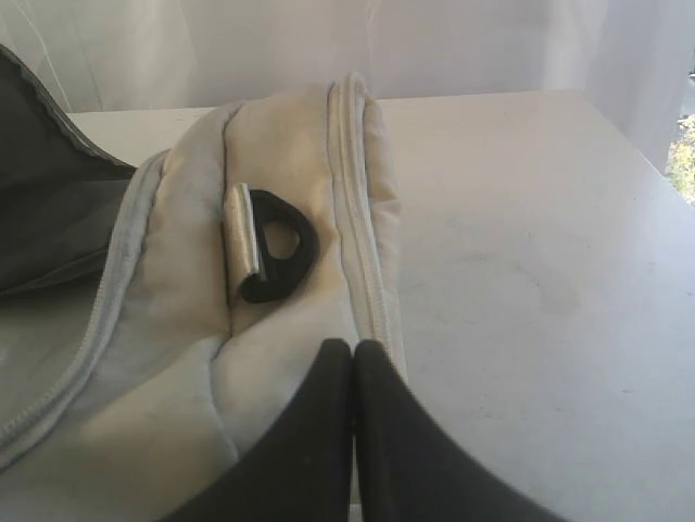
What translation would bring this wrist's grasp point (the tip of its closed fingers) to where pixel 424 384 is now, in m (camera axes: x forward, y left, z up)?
(0.197, -0.044, -0.053)

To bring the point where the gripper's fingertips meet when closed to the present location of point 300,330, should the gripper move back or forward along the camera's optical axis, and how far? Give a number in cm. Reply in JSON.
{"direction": "forward", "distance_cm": 3.7}

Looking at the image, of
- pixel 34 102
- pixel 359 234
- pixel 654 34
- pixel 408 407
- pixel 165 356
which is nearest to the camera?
pixel 408 407

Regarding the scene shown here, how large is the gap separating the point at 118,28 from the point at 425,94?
43.1 centimetres

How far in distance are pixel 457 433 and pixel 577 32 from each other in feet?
2.015

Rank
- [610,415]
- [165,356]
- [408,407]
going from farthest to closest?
1. [610,415]
2. [165,356]
3. [408,407]

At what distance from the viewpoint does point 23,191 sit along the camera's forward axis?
41.5 centimetres

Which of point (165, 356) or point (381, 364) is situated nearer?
point (381, 364)

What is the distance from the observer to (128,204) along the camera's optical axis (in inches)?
7.31

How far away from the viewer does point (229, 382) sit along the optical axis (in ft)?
0.452

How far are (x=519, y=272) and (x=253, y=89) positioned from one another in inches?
20.22

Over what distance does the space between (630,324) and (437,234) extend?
156mm

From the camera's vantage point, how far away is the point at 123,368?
0.142m

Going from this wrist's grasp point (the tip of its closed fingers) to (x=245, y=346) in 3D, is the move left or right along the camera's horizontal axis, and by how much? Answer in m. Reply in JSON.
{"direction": "left", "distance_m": 0.030}

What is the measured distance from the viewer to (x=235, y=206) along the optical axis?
7.89 inches

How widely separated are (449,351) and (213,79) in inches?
22.80

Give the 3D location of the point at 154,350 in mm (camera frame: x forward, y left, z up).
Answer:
(149, 53, -31)

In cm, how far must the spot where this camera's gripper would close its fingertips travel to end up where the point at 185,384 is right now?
4.5

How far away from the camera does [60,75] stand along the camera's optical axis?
30.71 inches

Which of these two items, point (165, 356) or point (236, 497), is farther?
point (165, 356)

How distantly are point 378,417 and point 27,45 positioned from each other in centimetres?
86.2

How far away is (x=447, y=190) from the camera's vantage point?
1.644 feet

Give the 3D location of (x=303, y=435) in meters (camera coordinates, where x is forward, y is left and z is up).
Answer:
(0.079, 0.006, -0.029)

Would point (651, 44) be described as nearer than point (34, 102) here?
No

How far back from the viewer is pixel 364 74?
75.2 centimetres

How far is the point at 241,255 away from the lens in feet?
0.608

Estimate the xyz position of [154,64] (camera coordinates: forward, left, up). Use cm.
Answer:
(76.2, 27.1, 24.5)
